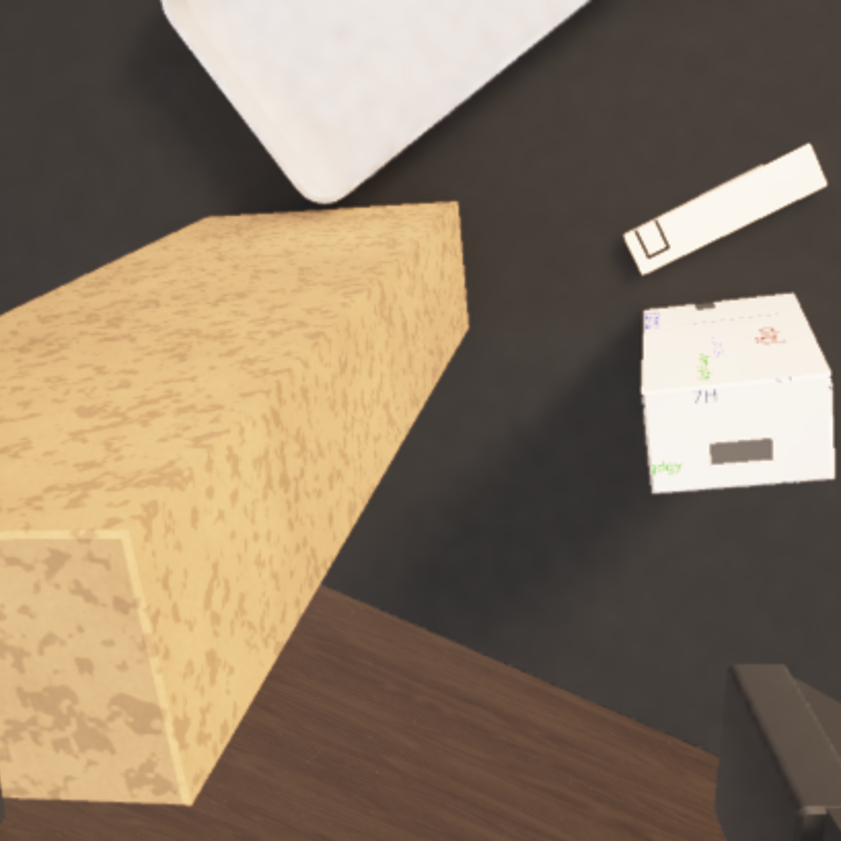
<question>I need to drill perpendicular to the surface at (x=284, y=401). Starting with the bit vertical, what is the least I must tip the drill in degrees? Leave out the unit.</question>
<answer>90</answer>
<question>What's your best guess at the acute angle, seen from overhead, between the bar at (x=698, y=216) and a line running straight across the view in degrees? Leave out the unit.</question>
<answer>30</answer>
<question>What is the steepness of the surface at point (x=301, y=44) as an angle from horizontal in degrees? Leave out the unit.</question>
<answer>0</answer>
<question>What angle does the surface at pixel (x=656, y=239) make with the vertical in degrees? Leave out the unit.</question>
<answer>90</answer>
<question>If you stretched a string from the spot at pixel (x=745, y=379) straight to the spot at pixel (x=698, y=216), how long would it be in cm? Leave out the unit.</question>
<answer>9</answer>
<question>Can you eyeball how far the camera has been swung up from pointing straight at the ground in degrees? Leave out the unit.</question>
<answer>23</answer>
